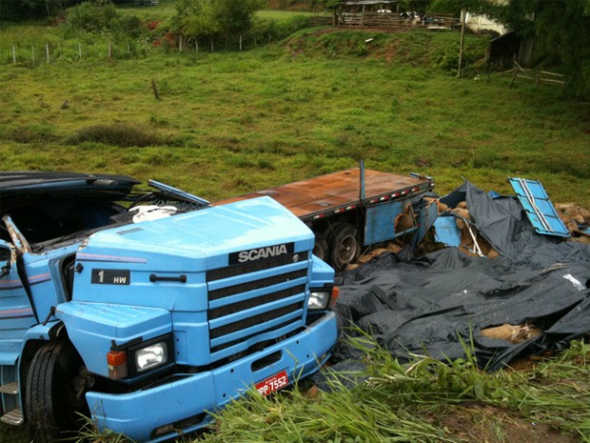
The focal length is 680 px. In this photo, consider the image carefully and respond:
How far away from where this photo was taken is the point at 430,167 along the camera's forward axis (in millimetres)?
17109

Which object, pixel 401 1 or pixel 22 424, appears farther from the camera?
pixel 401 1

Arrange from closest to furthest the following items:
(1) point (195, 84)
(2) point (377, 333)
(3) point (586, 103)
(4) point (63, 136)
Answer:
(2) point (377, 333), (4) point (63, 136), (3) point (586, 103), (1) point (195, 84)

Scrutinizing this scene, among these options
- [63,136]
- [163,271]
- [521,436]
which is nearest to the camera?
[521,436]

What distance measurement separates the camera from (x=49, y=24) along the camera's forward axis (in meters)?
51.6

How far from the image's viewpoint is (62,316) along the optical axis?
16.2ft

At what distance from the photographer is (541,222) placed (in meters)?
10.7

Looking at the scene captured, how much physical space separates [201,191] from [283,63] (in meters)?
21.6

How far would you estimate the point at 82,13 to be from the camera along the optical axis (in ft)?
154

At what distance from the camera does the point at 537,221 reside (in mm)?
10750

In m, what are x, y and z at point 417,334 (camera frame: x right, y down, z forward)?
(1.23, 1.14, 6.77)

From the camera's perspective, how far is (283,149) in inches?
719

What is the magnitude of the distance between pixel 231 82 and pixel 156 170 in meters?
13.0

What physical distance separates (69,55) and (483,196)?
1197 inches

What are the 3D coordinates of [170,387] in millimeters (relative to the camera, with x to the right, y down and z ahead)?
(-873, 1164, 4746)

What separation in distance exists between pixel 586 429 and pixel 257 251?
8.36ft

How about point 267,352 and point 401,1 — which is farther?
point 401,1

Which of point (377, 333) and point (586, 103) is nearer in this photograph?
point (377, 333)

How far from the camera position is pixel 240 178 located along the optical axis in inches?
599

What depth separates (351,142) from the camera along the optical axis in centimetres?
1905

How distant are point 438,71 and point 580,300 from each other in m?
25.0

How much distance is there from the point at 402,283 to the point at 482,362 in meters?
2.30

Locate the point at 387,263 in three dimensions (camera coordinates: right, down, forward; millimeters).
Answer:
(1363, 615, 9922)
